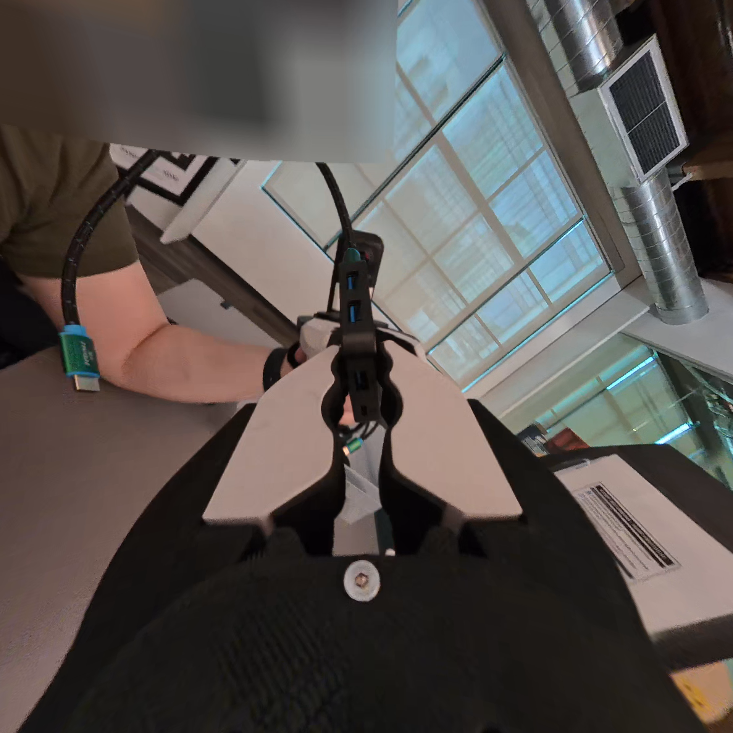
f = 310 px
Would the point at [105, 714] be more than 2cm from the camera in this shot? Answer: yes
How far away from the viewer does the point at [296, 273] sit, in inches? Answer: 112.8in
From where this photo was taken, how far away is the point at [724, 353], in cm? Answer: 239.8cm
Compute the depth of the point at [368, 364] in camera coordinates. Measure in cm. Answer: 12.0cm
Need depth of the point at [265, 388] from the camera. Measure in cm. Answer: 34.4cm
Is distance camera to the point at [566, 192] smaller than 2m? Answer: no
